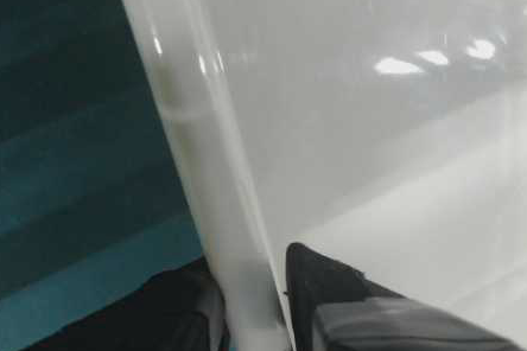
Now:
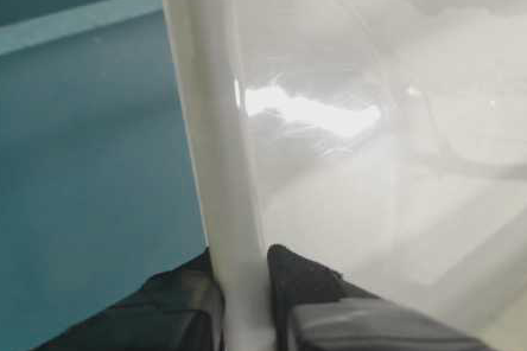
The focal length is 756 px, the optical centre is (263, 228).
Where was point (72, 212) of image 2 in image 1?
out of view
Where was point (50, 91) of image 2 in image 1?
out of view
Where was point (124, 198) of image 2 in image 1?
out of view
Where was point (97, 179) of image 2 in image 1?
out of view
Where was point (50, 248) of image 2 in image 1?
out of view
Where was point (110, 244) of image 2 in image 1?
out of view
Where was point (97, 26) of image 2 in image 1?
out of view
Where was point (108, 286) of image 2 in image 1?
out of view
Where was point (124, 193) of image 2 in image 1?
out of view
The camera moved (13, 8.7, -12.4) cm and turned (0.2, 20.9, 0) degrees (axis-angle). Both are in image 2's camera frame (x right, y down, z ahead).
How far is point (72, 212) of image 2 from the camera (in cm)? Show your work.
Match in image 1: out of view, so can't triangulate
Depth ≈ 36.6 cm
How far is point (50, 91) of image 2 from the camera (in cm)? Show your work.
Match in image 1: out of view, so can't triangulate
Depth ≈ 33.9 cm
